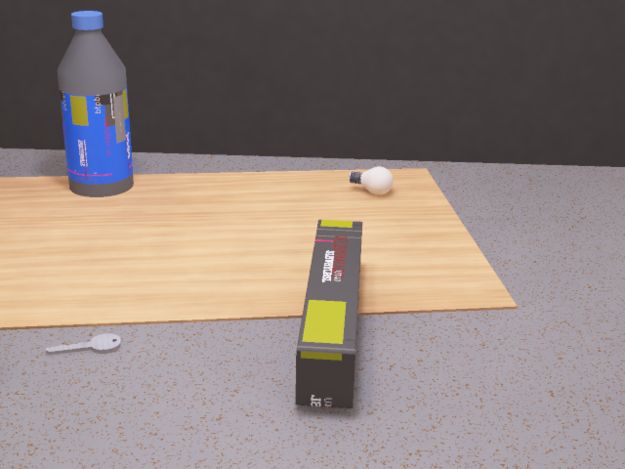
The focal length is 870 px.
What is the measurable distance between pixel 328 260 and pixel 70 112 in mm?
349

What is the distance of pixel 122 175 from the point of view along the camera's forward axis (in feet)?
3.01

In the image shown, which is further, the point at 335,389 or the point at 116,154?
the point at 116,154

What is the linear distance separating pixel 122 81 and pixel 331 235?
30.3cm

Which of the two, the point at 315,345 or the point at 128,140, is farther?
the point at 128,140

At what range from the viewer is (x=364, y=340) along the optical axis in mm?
675

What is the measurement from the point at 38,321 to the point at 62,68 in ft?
0.99

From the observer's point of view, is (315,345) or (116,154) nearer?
(315,345)

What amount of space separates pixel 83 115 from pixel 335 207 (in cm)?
27.2

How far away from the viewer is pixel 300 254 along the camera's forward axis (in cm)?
80.3

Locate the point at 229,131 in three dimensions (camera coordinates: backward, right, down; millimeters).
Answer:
(-1346, -129, -160)

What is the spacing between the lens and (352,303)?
0.63m

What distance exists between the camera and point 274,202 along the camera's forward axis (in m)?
0.91

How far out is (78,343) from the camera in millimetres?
656

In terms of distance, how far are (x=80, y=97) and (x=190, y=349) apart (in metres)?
0.34

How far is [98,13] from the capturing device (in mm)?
870

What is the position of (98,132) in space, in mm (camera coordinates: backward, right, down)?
(-885, -218, -104)

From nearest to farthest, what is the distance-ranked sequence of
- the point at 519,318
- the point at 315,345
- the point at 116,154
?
the point at 315,345 < the point at 519,318 < the point at 116,154

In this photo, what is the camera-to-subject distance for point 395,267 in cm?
78.4

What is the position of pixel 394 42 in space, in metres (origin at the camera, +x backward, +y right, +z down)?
(-1.281, 0.120, -0.283)

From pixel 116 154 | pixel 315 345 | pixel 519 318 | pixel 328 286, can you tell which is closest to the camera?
pixel 315 345

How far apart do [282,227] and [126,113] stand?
0.682 feet

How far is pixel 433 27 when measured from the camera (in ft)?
4.17
